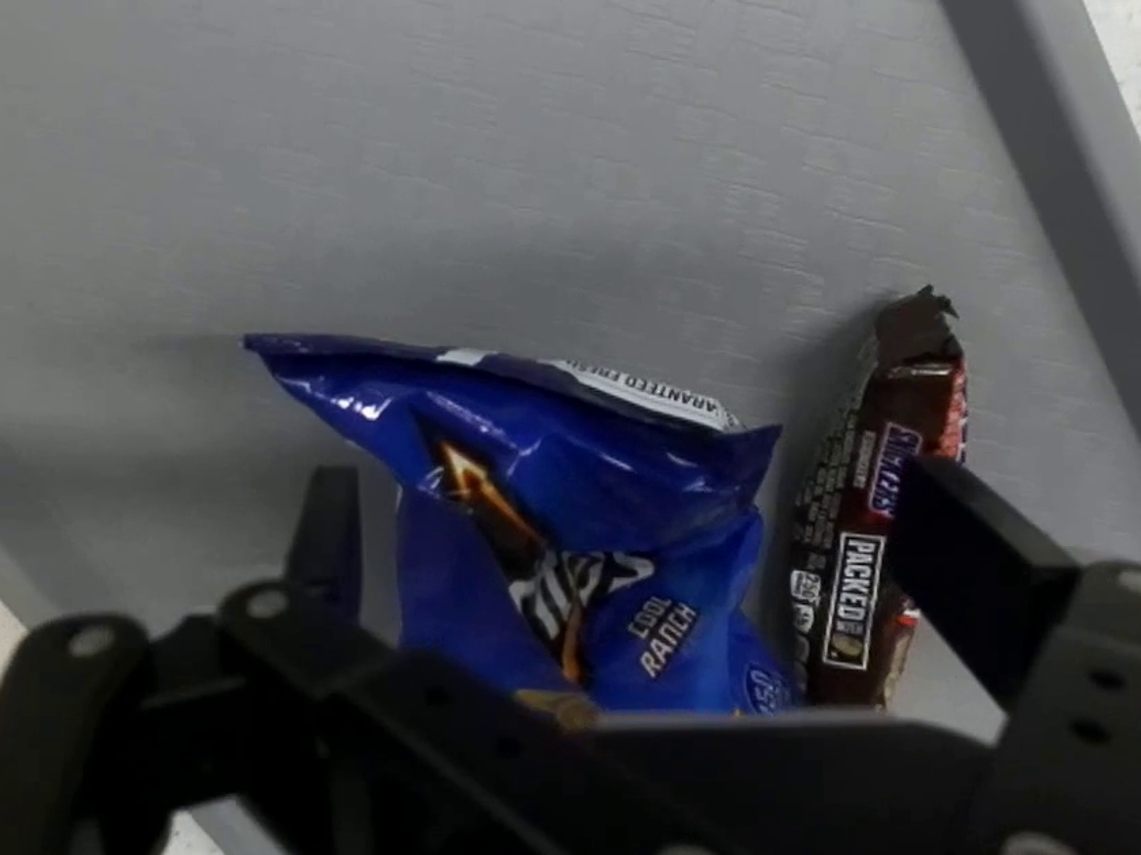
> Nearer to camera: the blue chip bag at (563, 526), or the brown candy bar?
The blue chip bag, it seems.
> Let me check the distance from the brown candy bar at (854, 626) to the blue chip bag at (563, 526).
It's about 10.9 cm.
